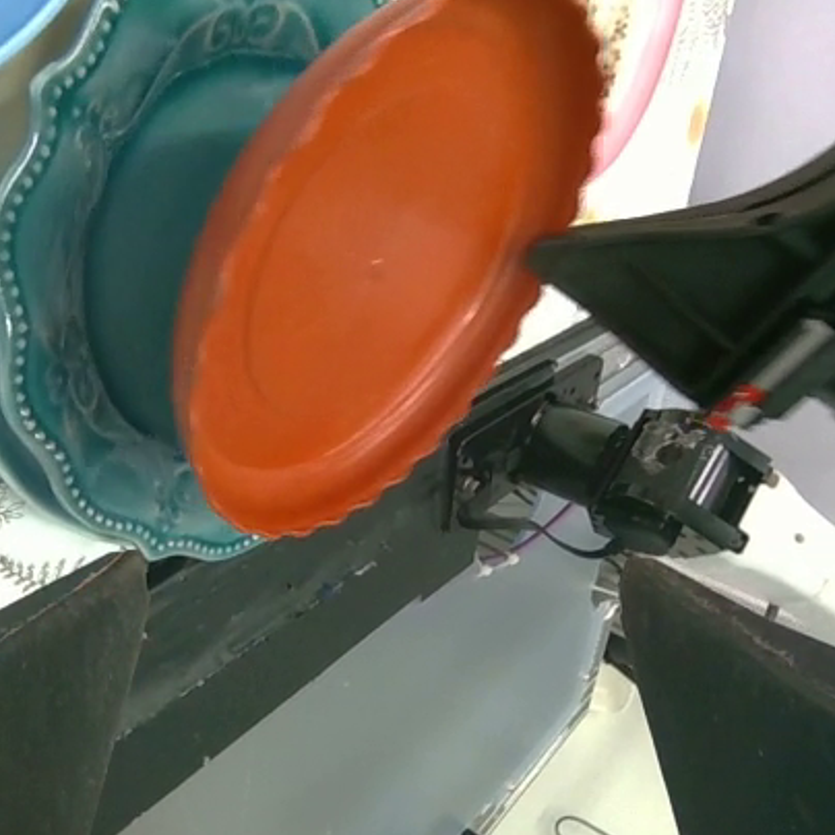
how far left or right do the fingers have to go to be in line with the teal plate near (182, 58)
Answer in centimeters. Should be 5.7 cm to the left.
After a 40 cm push forward along its pointing axis, is the end effector still shy of the teal plate near (182, 58)? Yes or no? No.
